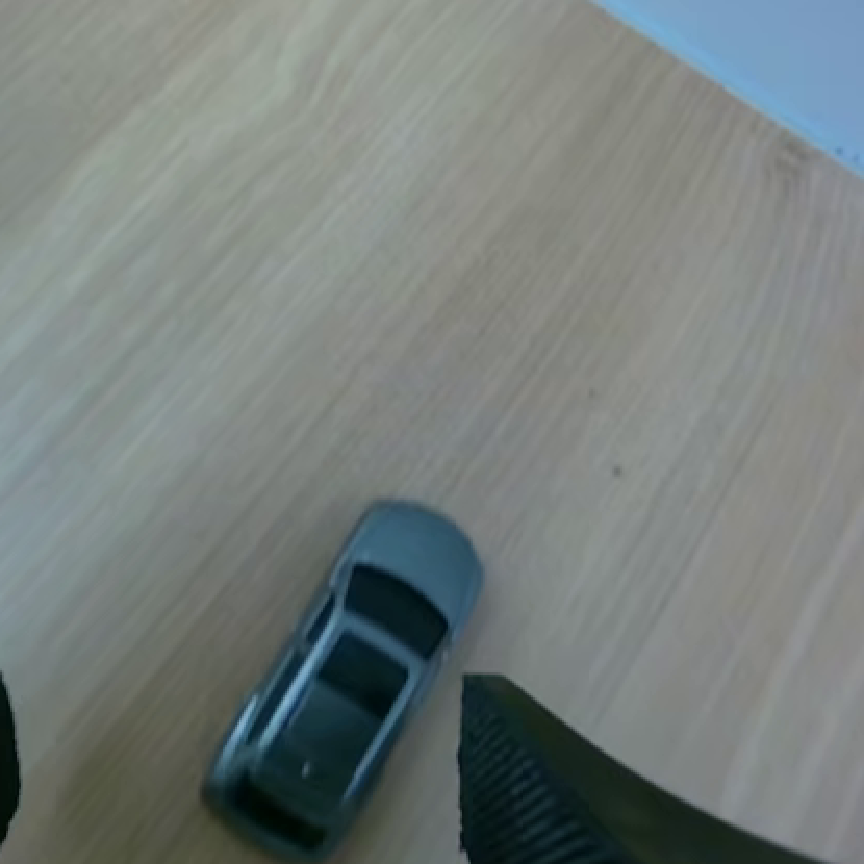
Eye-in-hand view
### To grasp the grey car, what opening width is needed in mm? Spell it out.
Twenty-four millimetres.

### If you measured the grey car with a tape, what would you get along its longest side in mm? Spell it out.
Sixty-six millimetres.

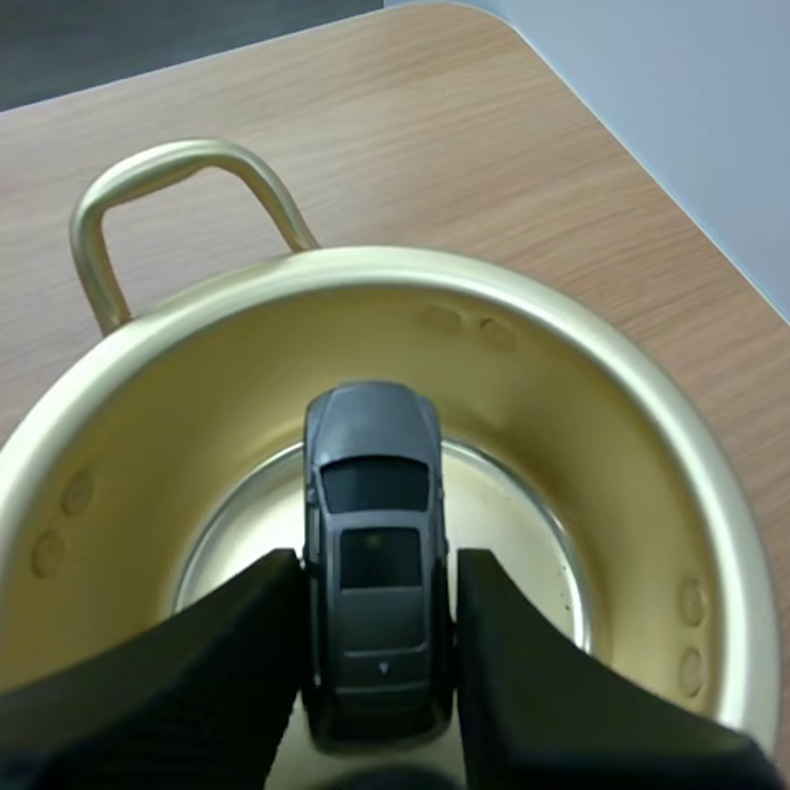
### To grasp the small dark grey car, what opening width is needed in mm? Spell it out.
Twenty-five millimetres.

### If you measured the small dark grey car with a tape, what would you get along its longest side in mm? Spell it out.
Sixty-three millimetres.

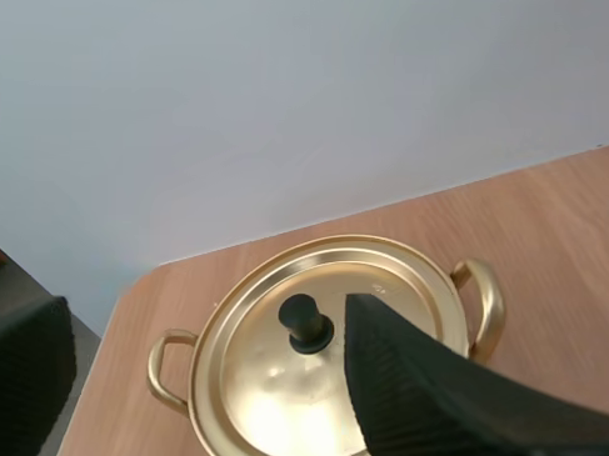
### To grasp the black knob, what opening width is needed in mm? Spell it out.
Twenty-two millimetres.

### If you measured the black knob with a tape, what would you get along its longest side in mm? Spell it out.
Thirty-three millimetres.

